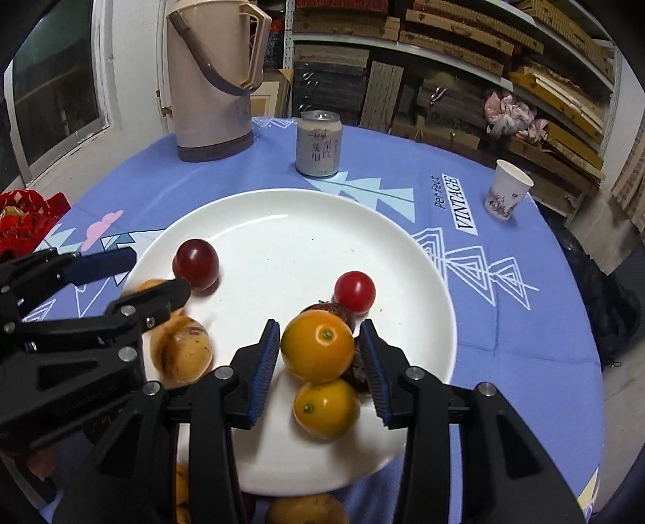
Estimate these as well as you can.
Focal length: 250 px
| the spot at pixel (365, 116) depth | 44.8 inches. |
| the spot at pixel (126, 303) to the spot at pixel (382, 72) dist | 53.5 inches. |
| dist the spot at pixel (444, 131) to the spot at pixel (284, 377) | 52.1 inches. |
